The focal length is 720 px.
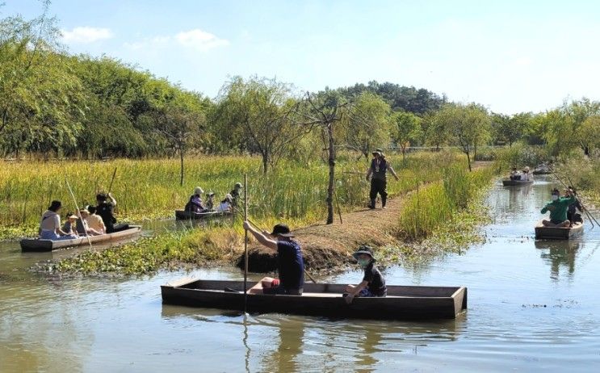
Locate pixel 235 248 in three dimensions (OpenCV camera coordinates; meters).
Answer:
(-1.35, 1.29, 15.09)

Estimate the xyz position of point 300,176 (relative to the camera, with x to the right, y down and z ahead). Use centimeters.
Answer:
(0, -30, 2120)

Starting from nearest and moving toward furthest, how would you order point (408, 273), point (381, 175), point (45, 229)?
point (408, 273)
point (45, 229)
point (381, 175)

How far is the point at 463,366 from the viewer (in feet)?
26.4

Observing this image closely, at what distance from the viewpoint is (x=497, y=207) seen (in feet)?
85.2

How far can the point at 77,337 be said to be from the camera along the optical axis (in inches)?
371

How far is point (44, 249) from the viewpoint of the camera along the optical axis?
16031 mm

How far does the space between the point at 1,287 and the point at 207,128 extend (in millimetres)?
28175

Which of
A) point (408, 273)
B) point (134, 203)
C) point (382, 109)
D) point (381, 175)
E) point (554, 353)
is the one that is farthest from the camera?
point (382, 109)

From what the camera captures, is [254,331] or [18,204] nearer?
[254,331]

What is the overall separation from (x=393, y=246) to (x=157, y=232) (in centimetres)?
656

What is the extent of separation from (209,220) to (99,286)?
6.87m

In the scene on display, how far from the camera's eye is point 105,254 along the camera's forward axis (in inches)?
585

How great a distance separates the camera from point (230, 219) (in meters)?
18.8

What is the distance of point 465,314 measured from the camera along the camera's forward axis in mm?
10297

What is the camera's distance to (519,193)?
3250cm

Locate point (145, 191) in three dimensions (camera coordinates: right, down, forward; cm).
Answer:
(-519, 18, 2434)

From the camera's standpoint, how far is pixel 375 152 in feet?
63.7

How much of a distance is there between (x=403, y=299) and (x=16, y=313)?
5610 millimetres

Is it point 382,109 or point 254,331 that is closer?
point 254,331

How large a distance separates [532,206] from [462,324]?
60.1 ft

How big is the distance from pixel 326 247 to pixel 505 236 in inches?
254

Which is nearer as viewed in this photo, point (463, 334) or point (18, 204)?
point (463, 334)
